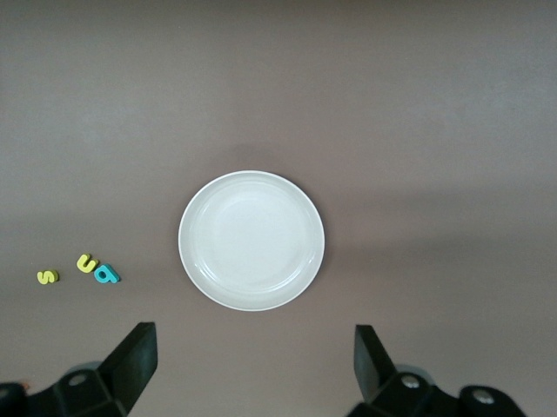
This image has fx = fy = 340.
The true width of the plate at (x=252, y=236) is 199mm.
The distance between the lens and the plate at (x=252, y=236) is 479mm.
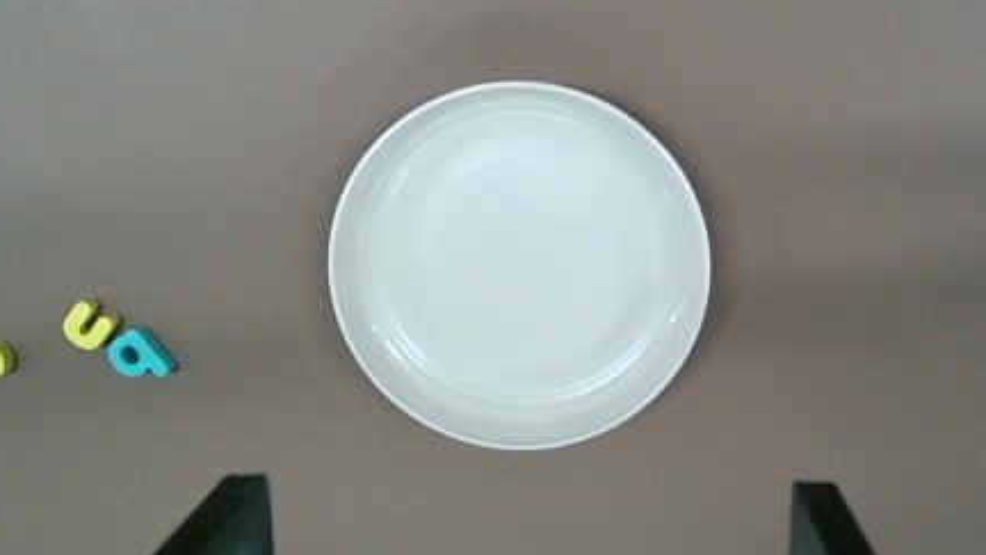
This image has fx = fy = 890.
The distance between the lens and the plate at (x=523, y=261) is 481mm.
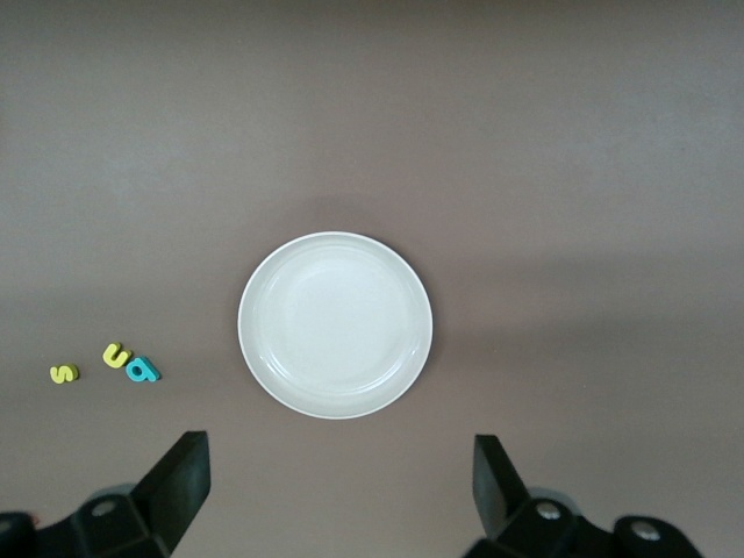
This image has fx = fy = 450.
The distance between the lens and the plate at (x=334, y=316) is 480mm.
